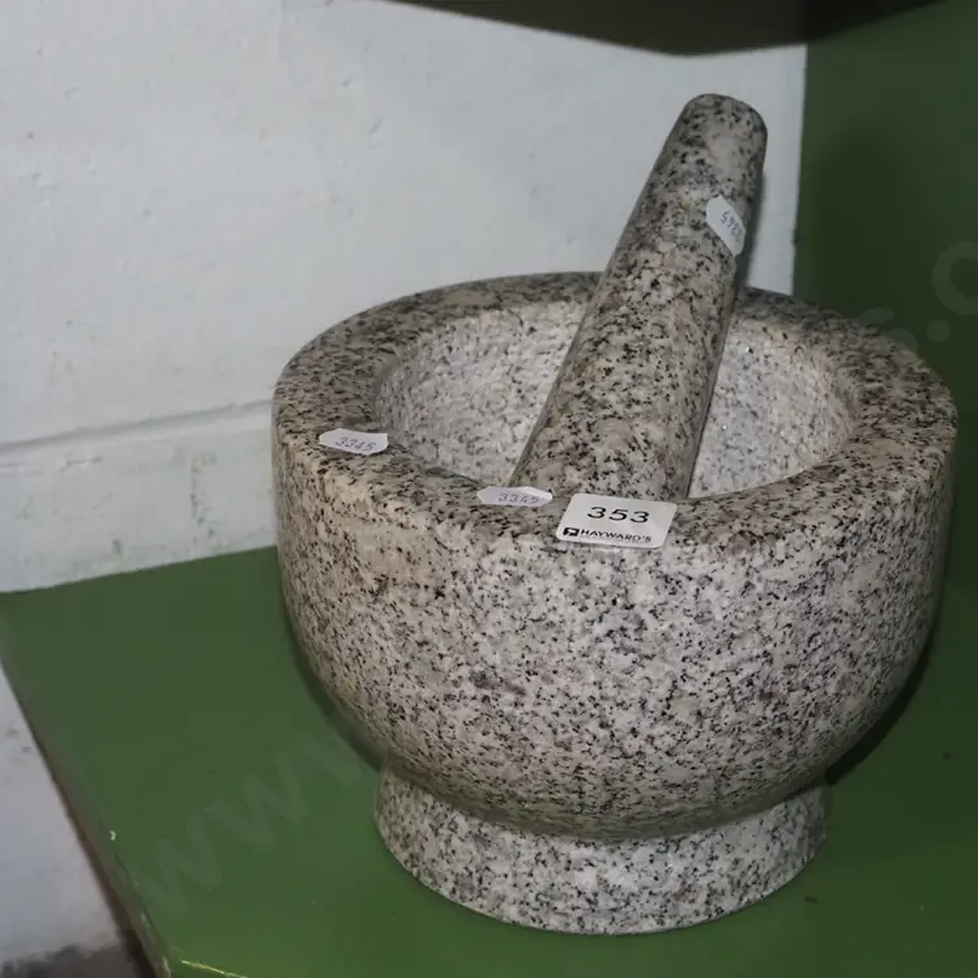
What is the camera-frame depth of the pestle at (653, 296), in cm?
80.3
